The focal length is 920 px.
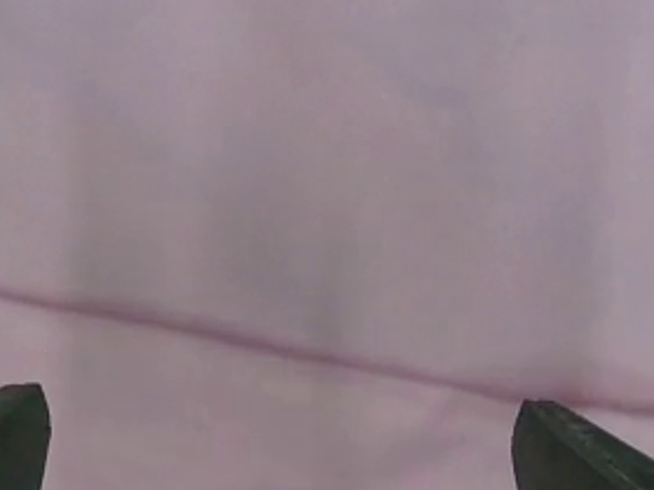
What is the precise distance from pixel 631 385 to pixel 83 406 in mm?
151

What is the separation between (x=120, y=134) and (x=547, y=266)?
0.12 m

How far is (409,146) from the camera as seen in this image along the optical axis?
0.25m

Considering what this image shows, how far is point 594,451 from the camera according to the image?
0.12 m

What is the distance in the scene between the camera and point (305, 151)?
253 millimetres

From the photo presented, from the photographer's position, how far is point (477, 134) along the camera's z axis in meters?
0.26

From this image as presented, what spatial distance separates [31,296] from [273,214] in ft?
0.23

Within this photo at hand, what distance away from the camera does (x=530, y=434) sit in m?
0.14

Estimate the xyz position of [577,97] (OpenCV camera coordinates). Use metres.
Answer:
(0.068, -0.040, 0.256)

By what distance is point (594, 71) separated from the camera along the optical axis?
25.7cm

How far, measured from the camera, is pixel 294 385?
250 millimetres

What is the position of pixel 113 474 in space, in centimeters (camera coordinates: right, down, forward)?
(-5.9, 6.3, 24.6)

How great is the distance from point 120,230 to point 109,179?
14mm

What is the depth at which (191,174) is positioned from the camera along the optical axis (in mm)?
251

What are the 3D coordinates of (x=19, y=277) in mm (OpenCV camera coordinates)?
(-84, 9, 247)

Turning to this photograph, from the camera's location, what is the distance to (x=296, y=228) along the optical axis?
252mm

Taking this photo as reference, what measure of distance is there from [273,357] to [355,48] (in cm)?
8.7

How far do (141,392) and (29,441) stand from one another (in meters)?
0.11
